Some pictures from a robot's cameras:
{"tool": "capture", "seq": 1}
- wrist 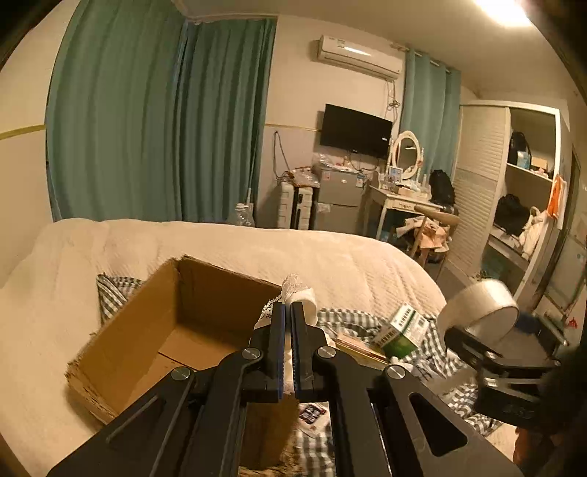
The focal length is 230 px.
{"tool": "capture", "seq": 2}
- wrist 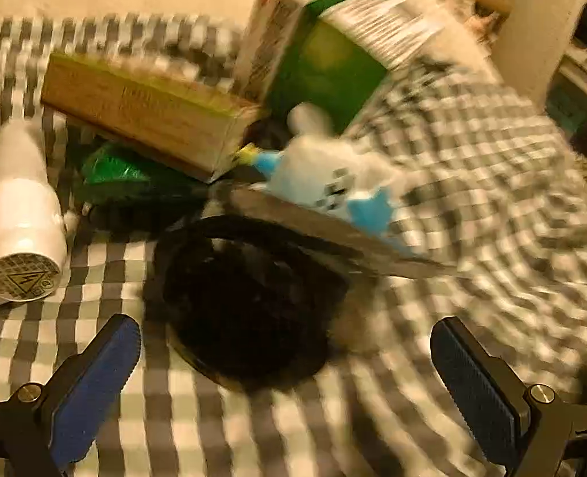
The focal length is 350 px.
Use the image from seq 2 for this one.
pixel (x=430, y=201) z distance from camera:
20.3 centimeters
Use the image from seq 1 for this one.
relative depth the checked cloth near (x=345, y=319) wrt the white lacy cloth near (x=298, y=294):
33.1 centimeters
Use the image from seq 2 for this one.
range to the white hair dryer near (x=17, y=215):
10.8 centimeters
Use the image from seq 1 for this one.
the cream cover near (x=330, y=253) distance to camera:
61.8 centimeters
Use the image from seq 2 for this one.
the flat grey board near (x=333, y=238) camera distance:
10.6 centimeters
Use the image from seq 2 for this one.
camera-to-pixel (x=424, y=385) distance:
13.5 centimeters
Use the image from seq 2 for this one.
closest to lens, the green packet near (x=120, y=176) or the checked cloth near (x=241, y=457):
the checked cloth
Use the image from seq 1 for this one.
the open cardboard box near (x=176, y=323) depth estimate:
37.9 centimeters
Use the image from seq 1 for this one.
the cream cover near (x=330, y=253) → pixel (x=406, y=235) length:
139.8 centimeters
